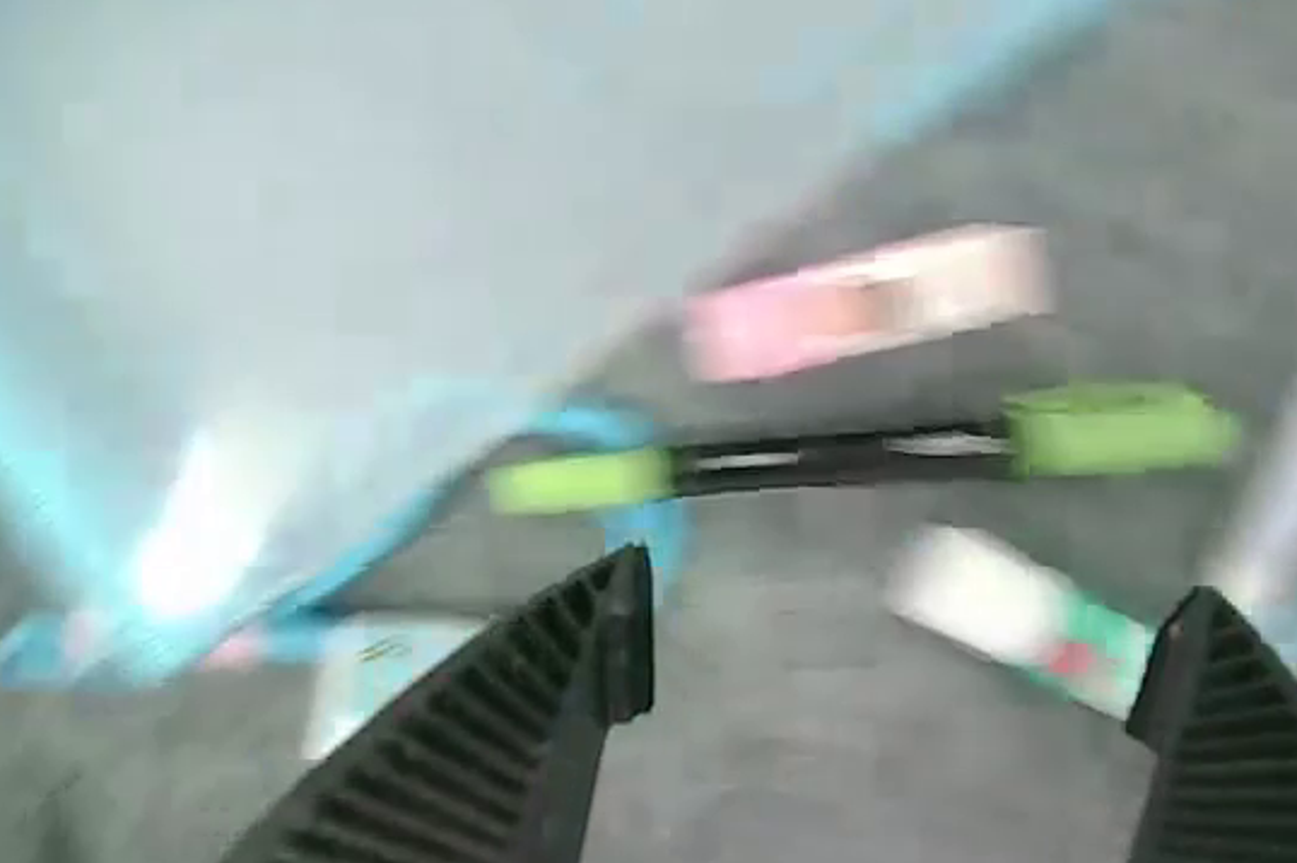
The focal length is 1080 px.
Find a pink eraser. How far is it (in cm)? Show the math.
Location: (970, 278)
Edges: (687, 344), (1044, 260)
Size in the image = sqrt((1044 - 687)^2 + (344 - 260)^2) = 367 px
Physical size: about 7.1 cm
Distance from the camera = focal length * physical size / size in the image = 1080 * 7.1 / 367 = 20.9 cm
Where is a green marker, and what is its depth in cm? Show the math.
Location: (1083, 430)
Edges: (494, 470), (1234, 420)
Size in the image = sqrt((1234 - 494)^2 + (470 - 420)^2) = 742 px
Physical size: about 14.7 cm
Distance from the camera = focal length * physical size / size in the image = 1080 * 14.7 / 742 = 21.4 cm
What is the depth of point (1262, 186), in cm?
21.2
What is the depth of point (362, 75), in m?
0.195
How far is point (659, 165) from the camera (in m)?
0.201
